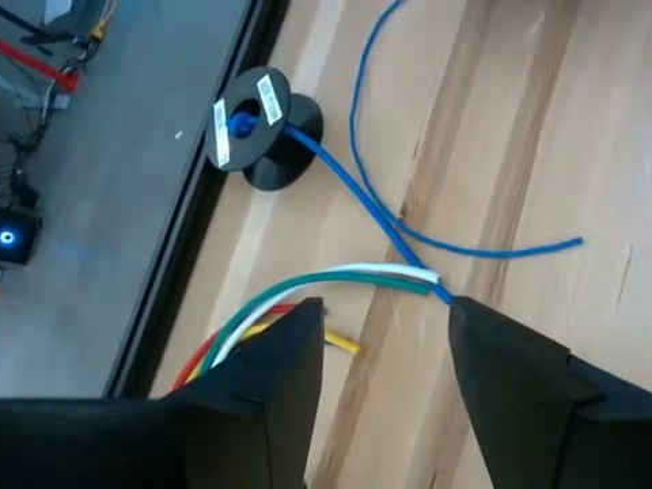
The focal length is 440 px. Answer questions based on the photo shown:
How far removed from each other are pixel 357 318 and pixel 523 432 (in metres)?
0.156

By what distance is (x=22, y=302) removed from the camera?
219.2 centimetres

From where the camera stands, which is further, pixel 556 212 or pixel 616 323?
pixel 556 212

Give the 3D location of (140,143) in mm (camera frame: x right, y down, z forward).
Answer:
(-837, -457, 2014)

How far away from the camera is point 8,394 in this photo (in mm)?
2021

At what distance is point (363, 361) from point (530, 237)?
0.320 ft

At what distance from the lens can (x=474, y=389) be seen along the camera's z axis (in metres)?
0.088

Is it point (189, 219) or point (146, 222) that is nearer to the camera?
point (189, 219)

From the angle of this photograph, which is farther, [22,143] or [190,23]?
[22,143]

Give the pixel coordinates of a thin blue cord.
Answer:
[355, 144]

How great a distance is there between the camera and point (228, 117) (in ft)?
0.893

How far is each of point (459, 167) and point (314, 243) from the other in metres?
0.090

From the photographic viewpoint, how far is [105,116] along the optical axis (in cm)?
227.6

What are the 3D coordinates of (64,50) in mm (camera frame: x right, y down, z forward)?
(-1600, -1185, 2737)

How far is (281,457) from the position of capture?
6.5 cm

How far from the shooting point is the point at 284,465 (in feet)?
0.220

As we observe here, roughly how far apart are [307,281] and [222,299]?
75 mm

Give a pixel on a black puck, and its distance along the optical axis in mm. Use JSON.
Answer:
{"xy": [260, 122], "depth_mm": 256}

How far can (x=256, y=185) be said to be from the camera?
292 mm
